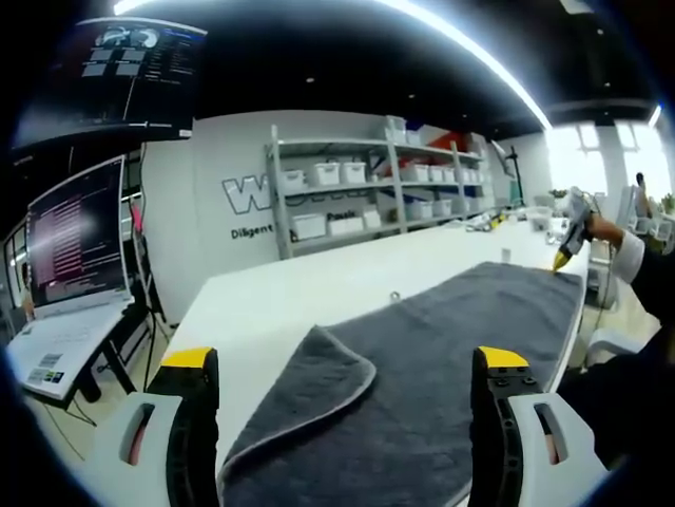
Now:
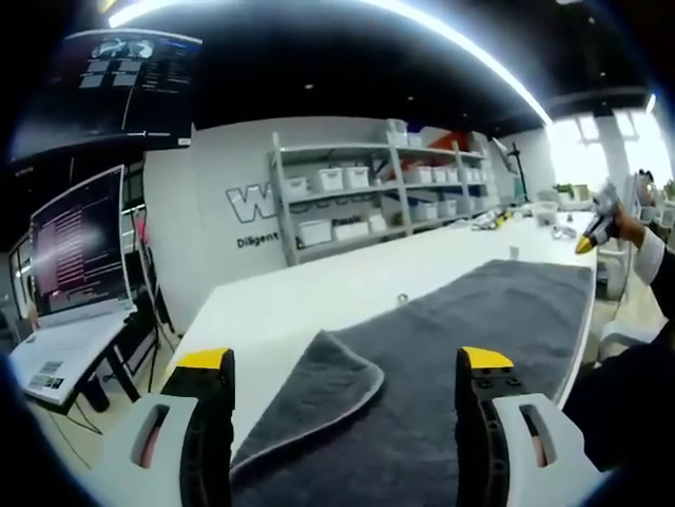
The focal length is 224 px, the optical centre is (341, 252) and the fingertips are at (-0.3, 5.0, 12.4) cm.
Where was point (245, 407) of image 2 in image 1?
[240, 398]
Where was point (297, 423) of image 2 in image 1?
[292, 414]
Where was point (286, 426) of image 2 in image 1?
[281, 417]
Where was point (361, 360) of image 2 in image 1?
[353, 355]
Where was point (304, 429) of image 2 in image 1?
[298, 421]
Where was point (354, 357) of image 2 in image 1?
[347, 352]
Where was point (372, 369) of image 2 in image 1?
[364, 364]
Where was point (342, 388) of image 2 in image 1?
[335, 381]
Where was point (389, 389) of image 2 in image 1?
[381, 383]
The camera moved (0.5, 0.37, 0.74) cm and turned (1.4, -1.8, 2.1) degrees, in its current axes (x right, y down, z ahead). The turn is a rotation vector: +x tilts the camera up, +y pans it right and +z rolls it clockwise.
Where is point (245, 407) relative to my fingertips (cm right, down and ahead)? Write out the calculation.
In image 1: (240, 398)
Lens distortion: too large to triangulate
Estimated depth ≈ 20.4 cm
Right of the camera ≈ -11.6 cm
Down from the camera ≈ 18.6 cm
Offset = (right, down, depth) − fingertips = (-11.6, 18.6, 20.4) − (-0.3, 5.0, 12.4) = (-11.3, 13.6, 8.0) cm
Would closing now pinch that exact spot? no
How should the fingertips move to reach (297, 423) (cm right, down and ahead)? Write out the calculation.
In image 1: (292, 414)
Lens distortion: too large to triangulate
Estimated depth ≈ 16.7 cm
Right of the camera ≈ -4.2 cm
Down from the camera ≈ 16.4 cm
Offset = (right, down, depth) − fingertips = (-4.2, 16.4, 16.7) − (-0.3, 5.0, 12.4) = (-3.9, 11.4, 4.3) cm
Would closing now pinch that exact spot? no
